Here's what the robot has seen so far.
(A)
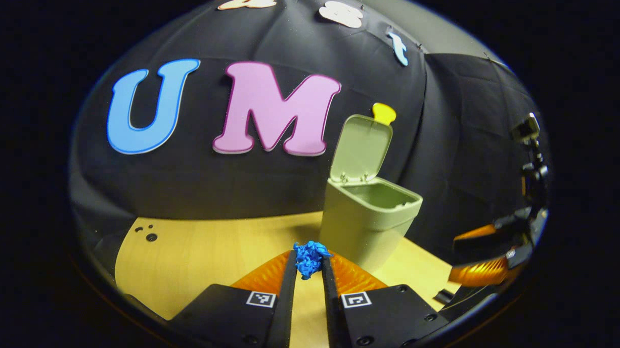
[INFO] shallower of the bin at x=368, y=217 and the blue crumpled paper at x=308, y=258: The blue crumpled paper.
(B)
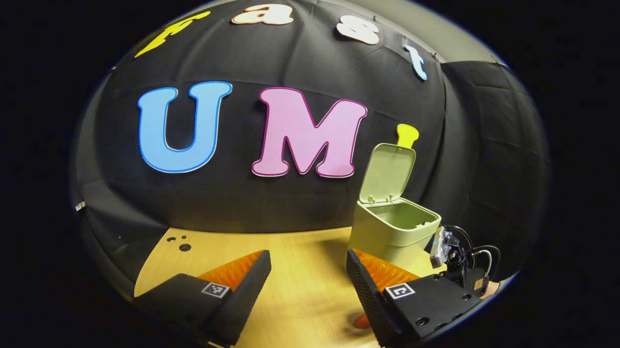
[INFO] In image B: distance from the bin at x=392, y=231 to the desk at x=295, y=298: 32.9 cm.
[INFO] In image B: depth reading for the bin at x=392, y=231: 28.5 cm.
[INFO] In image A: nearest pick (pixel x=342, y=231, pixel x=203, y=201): Pixel x=342, y=231.
